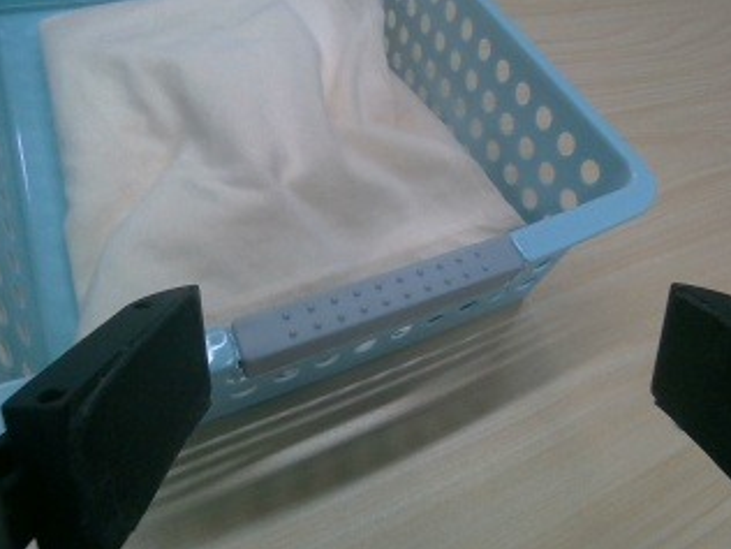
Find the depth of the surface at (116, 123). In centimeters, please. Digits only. 21.9
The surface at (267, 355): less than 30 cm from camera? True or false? True
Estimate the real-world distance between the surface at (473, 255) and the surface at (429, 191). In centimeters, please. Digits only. 9.4
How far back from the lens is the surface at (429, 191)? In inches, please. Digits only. 8.8
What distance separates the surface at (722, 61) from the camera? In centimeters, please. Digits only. 38.7
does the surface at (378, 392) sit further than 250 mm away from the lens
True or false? False
